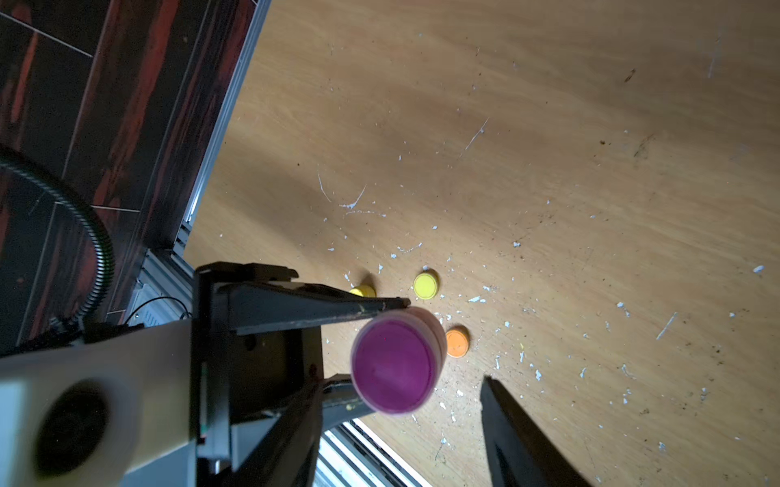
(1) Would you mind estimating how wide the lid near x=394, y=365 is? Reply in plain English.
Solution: My estimate is 33 mm.
